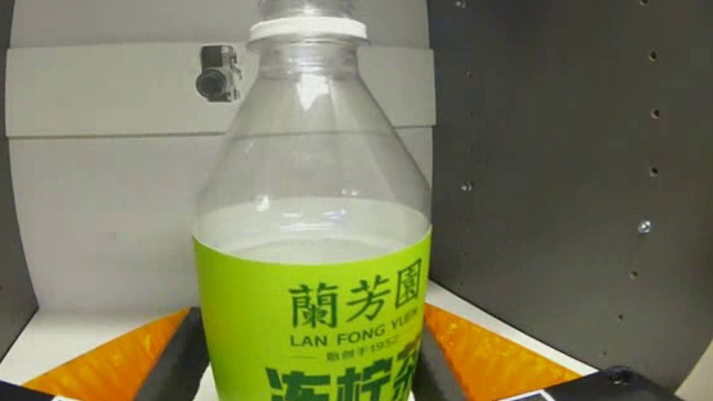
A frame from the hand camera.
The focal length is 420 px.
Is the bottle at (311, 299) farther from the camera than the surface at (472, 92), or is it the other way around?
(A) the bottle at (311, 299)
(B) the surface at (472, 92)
B
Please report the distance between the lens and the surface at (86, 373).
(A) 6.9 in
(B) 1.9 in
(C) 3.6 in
C
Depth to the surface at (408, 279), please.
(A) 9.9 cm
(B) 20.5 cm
A
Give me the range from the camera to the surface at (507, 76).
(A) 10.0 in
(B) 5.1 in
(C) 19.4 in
A
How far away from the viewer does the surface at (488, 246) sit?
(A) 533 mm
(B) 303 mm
B
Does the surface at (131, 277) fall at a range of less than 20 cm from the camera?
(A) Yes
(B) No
B
